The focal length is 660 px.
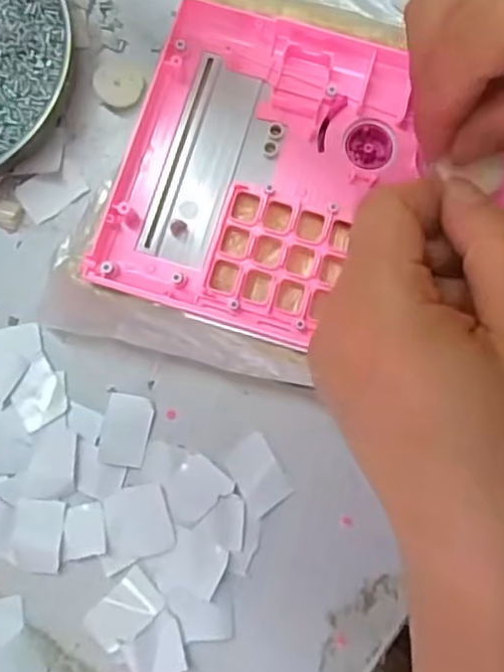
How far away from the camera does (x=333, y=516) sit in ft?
1.03

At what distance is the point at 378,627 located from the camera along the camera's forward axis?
0.31 meters

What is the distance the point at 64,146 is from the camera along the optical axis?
31.0 cm

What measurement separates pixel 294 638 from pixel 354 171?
0.659 feet

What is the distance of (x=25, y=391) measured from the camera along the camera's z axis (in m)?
0.31

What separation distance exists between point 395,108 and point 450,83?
101mm

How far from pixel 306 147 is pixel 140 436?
14.7 cm

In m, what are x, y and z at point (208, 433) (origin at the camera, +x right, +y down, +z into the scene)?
(-0.019, 0.040, 0.314)

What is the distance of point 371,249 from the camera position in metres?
0.19

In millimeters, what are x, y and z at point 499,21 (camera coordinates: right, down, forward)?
(68, -85, 164)

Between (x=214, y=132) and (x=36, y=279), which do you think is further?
(x=36, y=279)

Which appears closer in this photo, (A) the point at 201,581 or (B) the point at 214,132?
(B) the point at 214,132

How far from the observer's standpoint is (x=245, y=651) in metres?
0.32

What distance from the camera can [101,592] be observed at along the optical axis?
314mm

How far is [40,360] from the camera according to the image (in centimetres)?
31.2

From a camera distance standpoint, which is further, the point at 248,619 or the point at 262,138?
the point at 248,619

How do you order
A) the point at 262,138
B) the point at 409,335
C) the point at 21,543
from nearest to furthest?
the point at 409,335, the point at 262,138, the point at 21,543

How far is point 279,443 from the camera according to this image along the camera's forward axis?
31.4cm

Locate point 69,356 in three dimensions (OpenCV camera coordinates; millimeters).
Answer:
(-82, 6, 313)

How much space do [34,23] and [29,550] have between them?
0.767 ft

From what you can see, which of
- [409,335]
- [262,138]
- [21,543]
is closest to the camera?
[409,335]

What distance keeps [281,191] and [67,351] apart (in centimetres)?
12.2

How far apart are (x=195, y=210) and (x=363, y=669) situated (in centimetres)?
20.4
